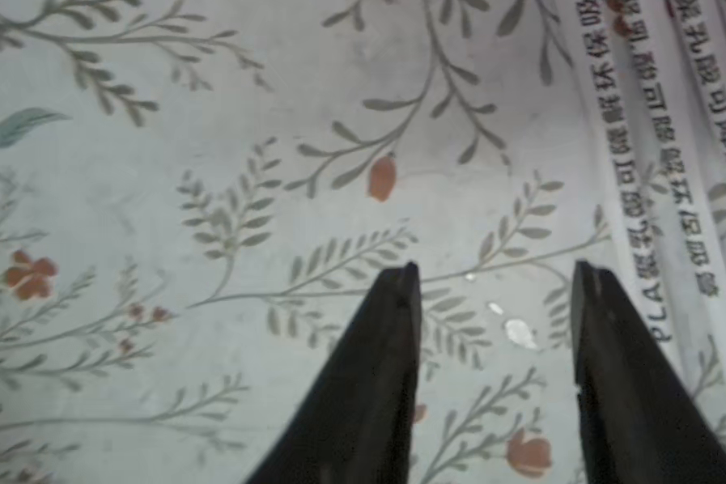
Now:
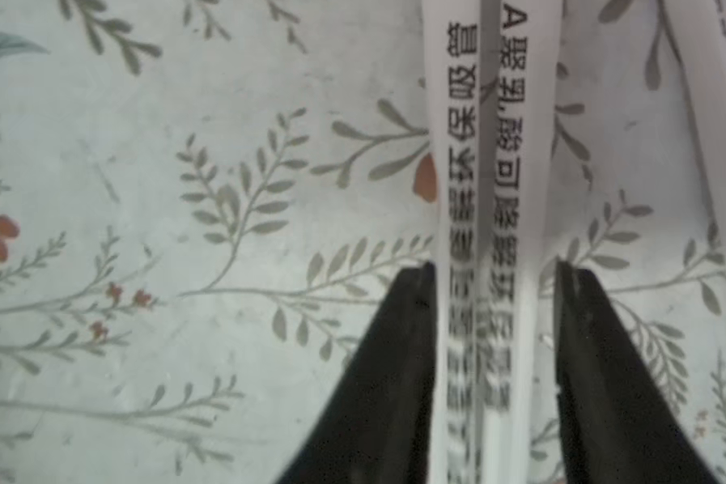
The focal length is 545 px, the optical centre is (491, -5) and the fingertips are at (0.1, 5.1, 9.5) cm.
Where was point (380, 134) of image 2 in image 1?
[336, 150]
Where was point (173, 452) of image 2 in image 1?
[196, 446]
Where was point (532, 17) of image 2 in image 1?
[443, 39]
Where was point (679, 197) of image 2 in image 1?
[582, 170]
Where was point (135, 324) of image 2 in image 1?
[155, 337]
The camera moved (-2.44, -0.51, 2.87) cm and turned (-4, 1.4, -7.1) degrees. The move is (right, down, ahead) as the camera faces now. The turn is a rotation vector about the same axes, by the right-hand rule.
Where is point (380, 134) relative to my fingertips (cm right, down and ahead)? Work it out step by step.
Match in image 1: (336, 150)
Lens distortion: small
Without the rotation = (336, 150) rotated by (4, -1.4, 7.1) degrees = (309, 90)
Parallax in x = 309 - 380 = -71 px
Pixels from centre = 309 - 491 = -182 px
Depth = (focal length · move right - pixels from centre · move ahead) / parallax = (545 · (-2.44) - (-182) · 2.87) / (-71) = (-1329.8 - (-522.34)) / (-71) = -807.46 / (-71) = 11.4 cm
Right of the camera ≈ -2.3 cm
Down from the camera ≈ 2.7 cm
Offset = (right, down, depth) - fingertips = (-2.3, 2.7, 11.4) - (0.1, 5.1, 9.5) = (-2.4, -2.4, 1.9) cm
Between the fingers? no
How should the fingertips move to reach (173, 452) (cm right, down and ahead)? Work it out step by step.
Match in image 1: (196, 446)
Lens distortion: small
Without the rotation = (196, 446) rotated by (4, -1.4, 7.1) degrees = (145, 353)
Parallax in y = 353 - 452 = -99 px
Pixels from centre = 353 - (-5) = 358 px
Depth = (focal length · move down - pixels from centre · move ahead) / parallax = (545 · (-0.51) - 358 · 2.87) / (-99) = (-277.95 - 1027.46) / (-99) = -1305.41 / (-99) = 13.2 cm
Right of the camera ≈ -7.7 cm
Down from the camera ≈ 10.4 cm
Offset = (right, down, depth) - fingertips = (-7.7, 10.4, 13.2) - (0.1, 5.1, 9.5) = (-7.8, 5.3, 3.7) cm
Between the fingers? no
